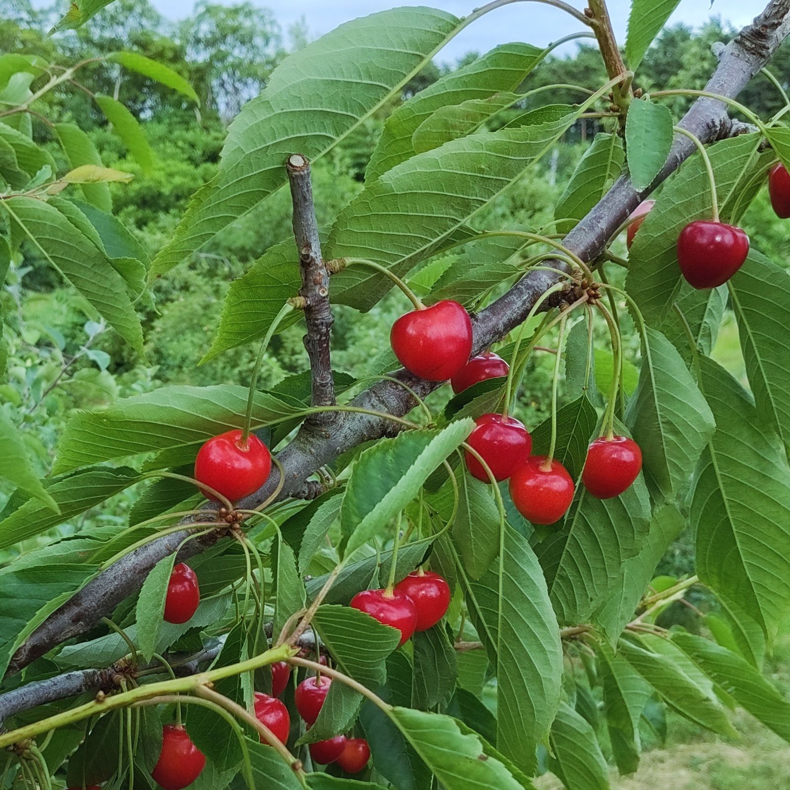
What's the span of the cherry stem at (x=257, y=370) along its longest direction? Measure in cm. Somewhere around 3.8 centimeters.
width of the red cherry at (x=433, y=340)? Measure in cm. Best guess: 2.2 centimeters.
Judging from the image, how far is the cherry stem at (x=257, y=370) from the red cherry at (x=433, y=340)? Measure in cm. Somewhere around 5.2 centimeters.
